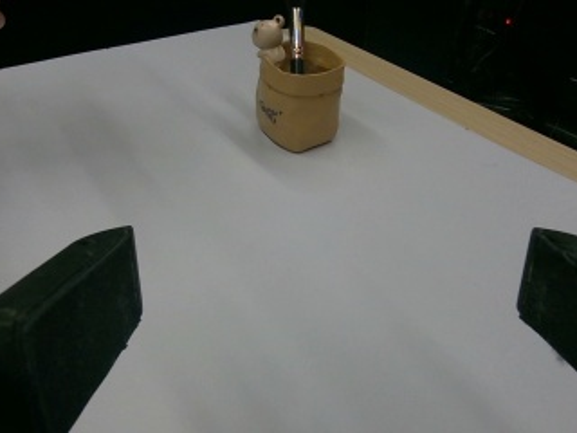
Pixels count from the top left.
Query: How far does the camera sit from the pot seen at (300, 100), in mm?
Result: 328 millimetres
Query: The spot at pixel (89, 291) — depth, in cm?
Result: 7.1 centimetres
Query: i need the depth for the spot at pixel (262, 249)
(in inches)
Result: 10.9 inches
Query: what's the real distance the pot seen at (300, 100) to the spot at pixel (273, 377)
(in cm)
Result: 22.0 centimetres
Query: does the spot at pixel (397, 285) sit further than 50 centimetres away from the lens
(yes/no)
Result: no
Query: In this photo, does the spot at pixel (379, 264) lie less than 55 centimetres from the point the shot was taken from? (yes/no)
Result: yes
